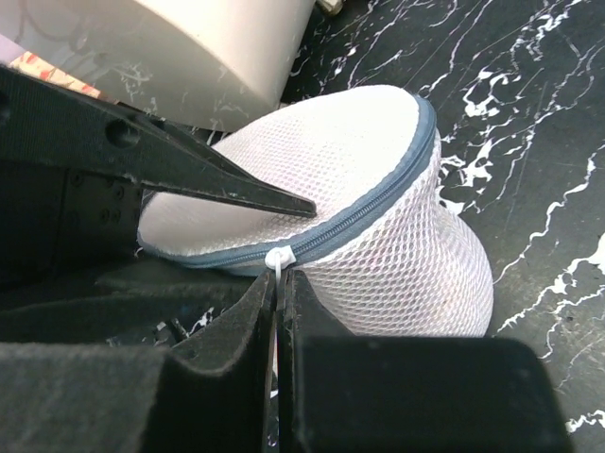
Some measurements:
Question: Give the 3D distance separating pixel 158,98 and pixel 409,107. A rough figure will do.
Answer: Approximately 0.27 metres.

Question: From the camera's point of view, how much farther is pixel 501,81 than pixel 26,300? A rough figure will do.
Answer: 0.20 metres more distance.

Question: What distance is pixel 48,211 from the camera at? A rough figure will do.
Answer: Pixel 48,211 sits about 0.13 metres away.

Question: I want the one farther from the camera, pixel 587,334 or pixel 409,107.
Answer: Pixel 587,334 is further.

